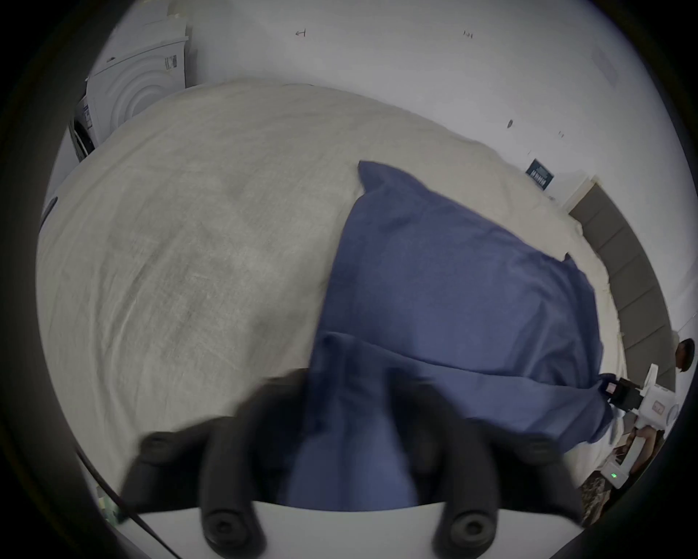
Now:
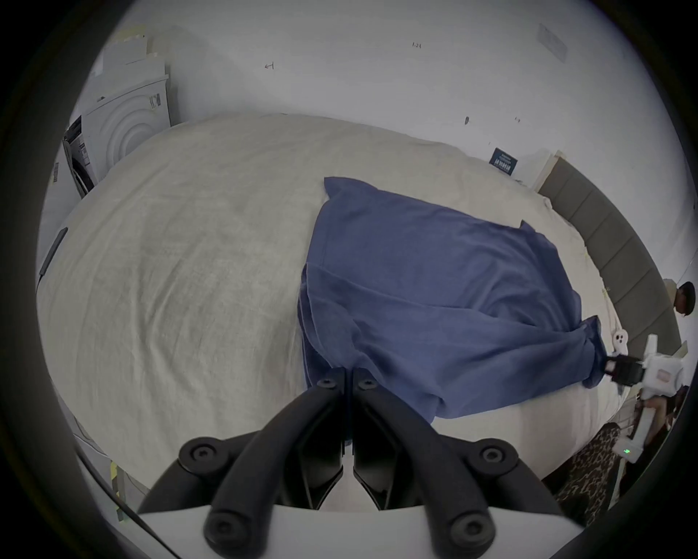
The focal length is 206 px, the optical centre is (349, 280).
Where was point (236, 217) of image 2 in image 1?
[229, 204]
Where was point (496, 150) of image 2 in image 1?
[535, 161]
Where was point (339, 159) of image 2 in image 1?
[376, 141]
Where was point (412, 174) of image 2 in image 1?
[460, 175]
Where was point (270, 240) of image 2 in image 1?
[271, 249]
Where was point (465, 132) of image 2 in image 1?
[506, 136]
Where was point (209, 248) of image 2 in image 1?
[184, 252]
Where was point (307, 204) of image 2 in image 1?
[332, 196]
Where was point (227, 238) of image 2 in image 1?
[210, 237]
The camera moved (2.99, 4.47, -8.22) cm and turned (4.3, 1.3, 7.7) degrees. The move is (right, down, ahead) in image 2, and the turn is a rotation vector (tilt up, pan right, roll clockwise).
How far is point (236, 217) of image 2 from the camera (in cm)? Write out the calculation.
In image 1: (229, 204)
Lens distortion: too large to triangulate
Depth by eye ≈ 25.3 cm
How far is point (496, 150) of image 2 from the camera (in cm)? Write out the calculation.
In image 1: (535, 161)
Lens distortion: too large to triangulate
Depth by eye ≈ 77.2 cm
